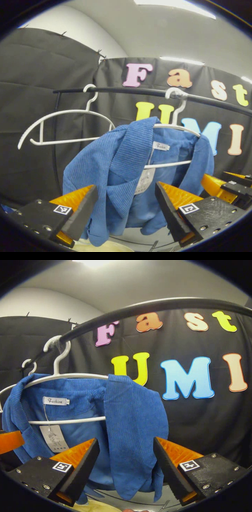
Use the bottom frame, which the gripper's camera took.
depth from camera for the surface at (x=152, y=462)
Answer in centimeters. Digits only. 17.6
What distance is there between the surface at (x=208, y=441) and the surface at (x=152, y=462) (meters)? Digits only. 0.680
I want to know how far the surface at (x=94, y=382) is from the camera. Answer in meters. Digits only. 0.228
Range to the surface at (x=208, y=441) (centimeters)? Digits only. 52.9
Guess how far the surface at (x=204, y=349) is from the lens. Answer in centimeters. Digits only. 60.6
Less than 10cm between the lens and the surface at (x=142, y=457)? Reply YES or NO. NO
